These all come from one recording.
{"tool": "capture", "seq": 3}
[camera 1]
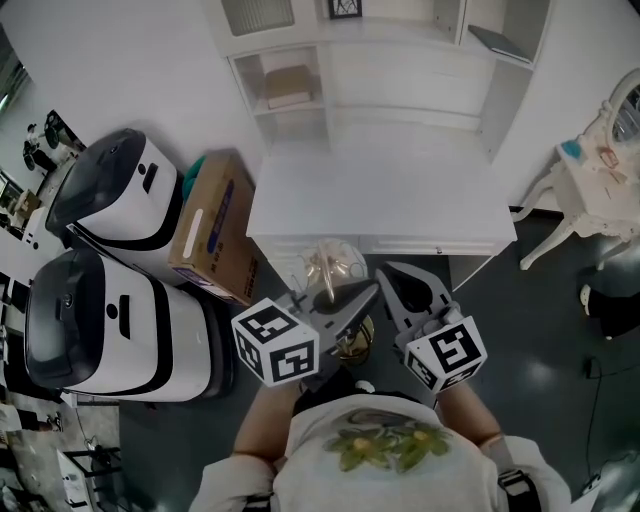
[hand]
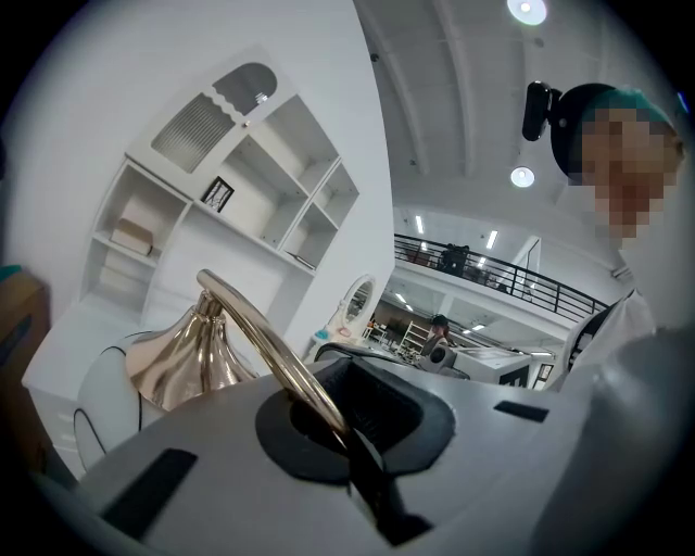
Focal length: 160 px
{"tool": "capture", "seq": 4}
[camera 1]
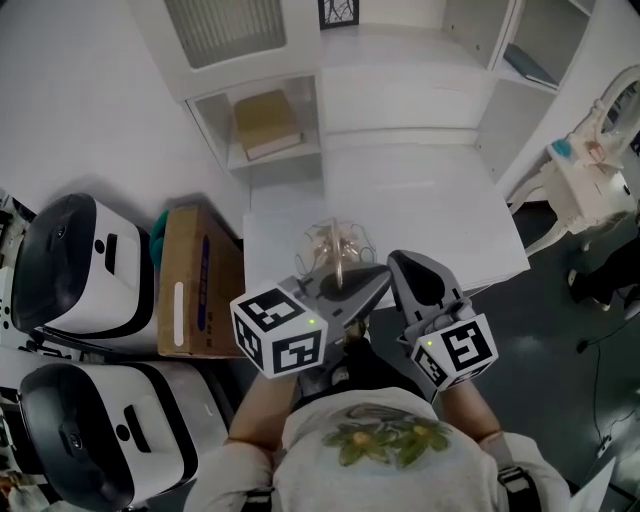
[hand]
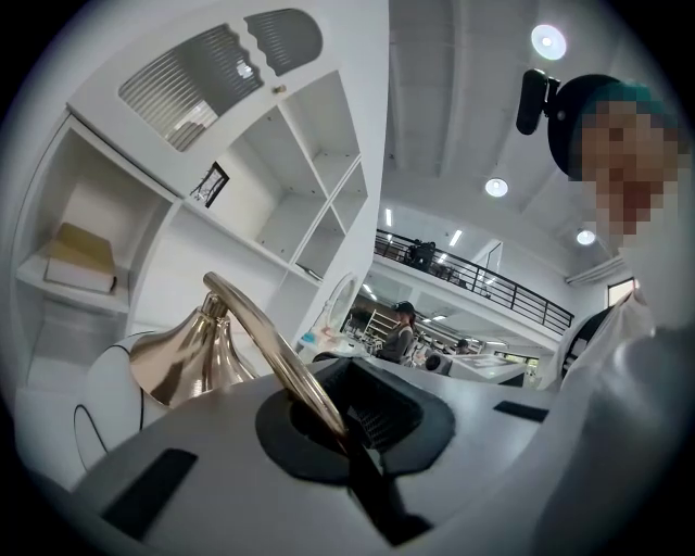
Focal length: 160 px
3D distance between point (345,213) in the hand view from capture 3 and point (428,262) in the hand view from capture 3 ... 3.9 m
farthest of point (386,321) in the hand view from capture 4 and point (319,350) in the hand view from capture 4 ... point (386,321) in the hand view from capture 4
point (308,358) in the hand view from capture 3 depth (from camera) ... 1.4 m
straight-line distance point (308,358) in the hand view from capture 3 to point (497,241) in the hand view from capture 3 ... 6.1 m
